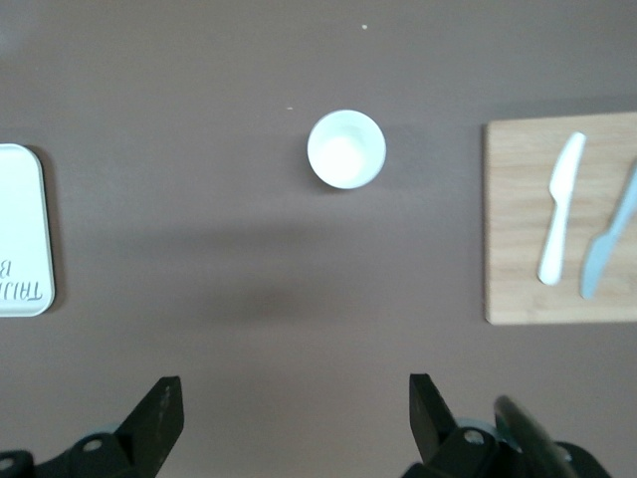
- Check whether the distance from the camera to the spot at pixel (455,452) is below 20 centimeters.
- Yes.
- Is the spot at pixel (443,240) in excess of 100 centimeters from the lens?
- No.
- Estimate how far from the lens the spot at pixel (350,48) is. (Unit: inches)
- 17.8 inches.
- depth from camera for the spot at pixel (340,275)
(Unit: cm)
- 48.2 centimeters.
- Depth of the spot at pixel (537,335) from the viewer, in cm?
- 47.5 centimeters.
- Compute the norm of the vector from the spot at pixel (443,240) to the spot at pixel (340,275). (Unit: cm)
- 13.2 centimeters.
